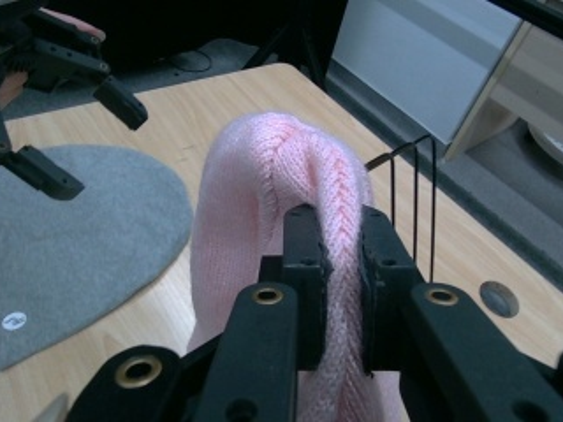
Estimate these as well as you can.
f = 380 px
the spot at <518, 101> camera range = 1.28 metres
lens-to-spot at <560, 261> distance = 1.30 metres
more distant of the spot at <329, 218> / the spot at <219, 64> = The spot at <219, 64>
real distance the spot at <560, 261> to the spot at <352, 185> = 1.55 metres
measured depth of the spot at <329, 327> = 0.08 metres
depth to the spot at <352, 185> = 0.10 metres
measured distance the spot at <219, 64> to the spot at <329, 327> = 1.85 metres
